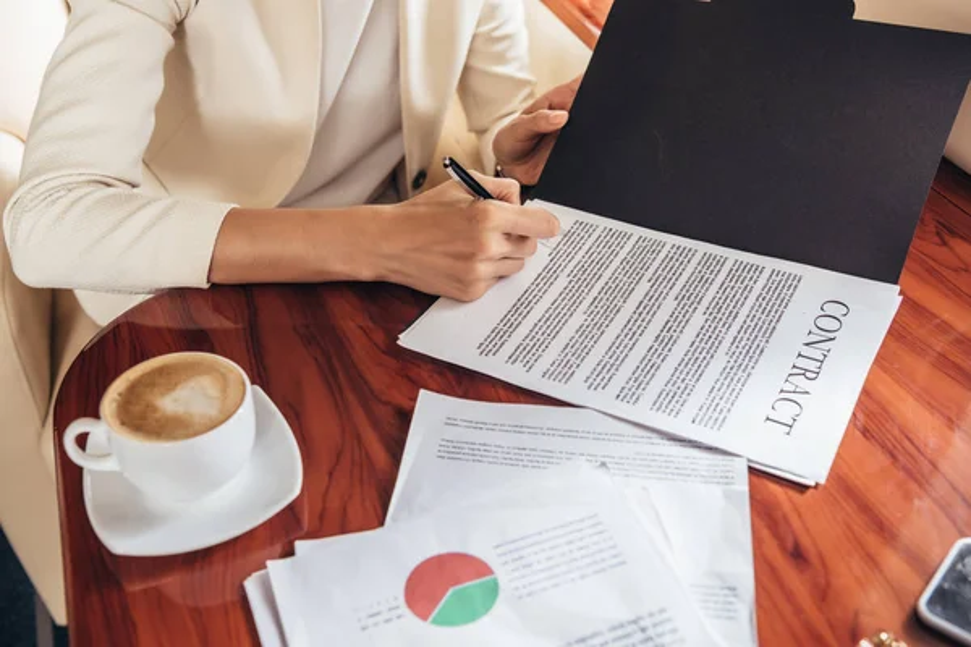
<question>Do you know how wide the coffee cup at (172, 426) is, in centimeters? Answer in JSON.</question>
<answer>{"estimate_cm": 9}</answer>
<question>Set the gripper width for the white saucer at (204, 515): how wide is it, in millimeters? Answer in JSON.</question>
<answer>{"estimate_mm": 137}</answer>
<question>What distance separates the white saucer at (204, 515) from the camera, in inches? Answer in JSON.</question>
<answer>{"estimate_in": 33}</answer>
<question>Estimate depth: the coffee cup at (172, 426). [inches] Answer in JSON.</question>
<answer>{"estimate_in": 32}</answer>
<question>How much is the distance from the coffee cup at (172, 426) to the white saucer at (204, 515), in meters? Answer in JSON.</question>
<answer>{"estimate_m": 0.07}</answer>
